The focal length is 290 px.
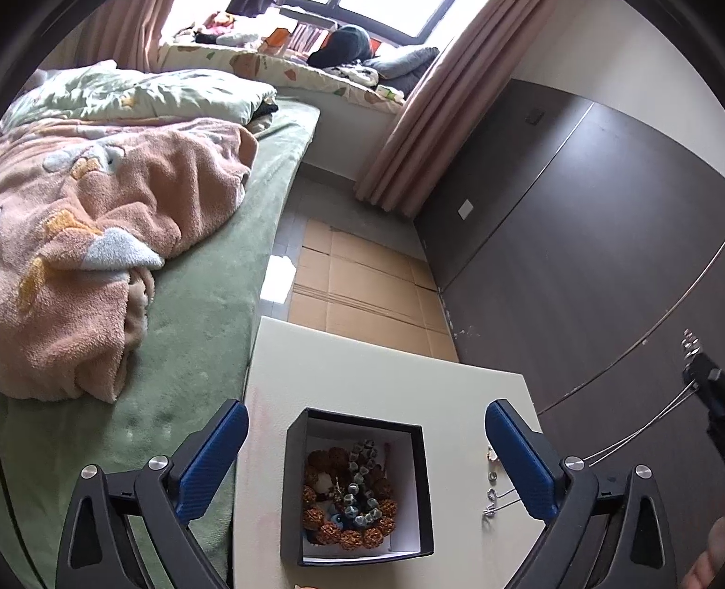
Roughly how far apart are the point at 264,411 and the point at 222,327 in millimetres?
97

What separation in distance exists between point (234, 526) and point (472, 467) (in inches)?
10.37

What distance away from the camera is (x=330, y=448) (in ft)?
0.684

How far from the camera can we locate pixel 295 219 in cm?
126.1

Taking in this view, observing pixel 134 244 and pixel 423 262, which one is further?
pixel 423 262

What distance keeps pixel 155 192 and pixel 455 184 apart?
4.967ft

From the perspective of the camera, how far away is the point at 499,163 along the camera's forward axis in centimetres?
115.2

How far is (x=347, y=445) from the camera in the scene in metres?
0.218

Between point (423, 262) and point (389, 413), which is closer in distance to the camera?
point (389, 413)

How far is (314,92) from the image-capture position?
1237 millimetres

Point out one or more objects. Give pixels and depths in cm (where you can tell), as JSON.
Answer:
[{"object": "grey-green bead bracelet", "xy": [360, 481]}, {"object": "small ring", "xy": [491, 477]}, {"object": "pale bench", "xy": [362, 370], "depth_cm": 30.8}, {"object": "brown bead bracelet", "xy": [344, 515]}]

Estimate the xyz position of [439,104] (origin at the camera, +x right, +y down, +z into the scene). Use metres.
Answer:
(0.383, -0.979, 1.201)

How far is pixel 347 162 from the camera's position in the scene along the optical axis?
1.563m

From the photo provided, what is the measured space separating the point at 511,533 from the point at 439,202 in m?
1.621

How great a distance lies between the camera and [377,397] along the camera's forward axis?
0.292m

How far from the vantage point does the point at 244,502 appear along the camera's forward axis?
0.162 m

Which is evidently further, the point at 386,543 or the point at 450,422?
the point at 450,422

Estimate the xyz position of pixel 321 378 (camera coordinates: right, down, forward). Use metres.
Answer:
(-0.041, 0.084, 0.278)
